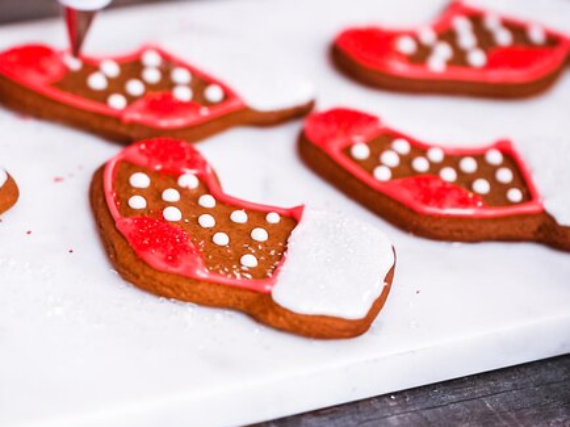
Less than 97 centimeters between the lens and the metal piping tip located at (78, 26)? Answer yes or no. Yes
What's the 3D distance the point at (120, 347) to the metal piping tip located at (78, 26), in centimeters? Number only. 11.2
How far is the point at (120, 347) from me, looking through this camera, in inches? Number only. 14.1
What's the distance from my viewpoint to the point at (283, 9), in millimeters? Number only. 474
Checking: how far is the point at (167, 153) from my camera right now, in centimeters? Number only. 40.0
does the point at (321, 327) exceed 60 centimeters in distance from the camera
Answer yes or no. No
